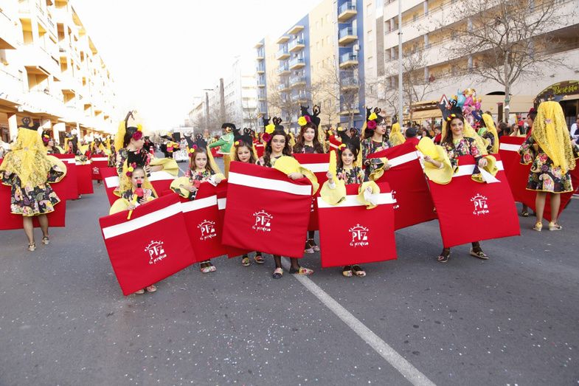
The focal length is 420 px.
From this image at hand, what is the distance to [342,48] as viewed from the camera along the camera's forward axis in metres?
50.6

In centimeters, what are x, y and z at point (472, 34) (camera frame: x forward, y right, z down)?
(1725, 749, -649)

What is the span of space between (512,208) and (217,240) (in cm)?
370

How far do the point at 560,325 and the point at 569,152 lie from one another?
4.22m

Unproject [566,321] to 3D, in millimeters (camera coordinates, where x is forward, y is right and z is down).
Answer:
(3637, 2394, 1108)

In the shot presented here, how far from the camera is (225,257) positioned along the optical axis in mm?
6066

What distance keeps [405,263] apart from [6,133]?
105ft

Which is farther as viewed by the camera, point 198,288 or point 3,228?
point 3,228

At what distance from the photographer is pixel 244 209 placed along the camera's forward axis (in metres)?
4.97

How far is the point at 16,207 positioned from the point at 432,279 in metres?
6.54

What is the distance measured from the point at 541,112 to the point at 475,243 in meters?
2.71

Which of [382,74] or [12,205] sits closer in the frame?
[12,205]

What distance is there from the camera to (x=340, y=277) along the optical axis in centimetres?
494

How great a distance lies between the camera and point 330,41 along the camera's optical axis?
54.2 m

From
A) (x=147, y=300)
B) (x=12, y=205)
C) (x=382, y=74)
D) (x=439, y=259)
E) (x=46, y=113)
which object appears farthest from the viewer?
(x=382, y=74)

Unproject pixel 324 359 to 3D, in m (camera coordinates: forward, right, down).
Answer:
(3.18, 0.27, 1.25)

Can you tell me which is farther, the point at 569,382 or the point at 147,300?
the point at 147,300

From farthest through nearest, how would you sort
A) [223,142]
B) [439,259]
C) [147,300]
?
[223,142]
[439,259]
[147,300]

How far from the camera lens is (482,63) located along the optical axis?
2573cm

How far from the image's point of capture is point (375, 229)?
4805 mm

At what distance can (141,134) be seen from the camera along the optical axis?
18.8 ft

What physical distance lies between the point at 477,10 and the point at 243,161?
21.5 m

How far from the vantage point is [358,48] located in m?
46.4
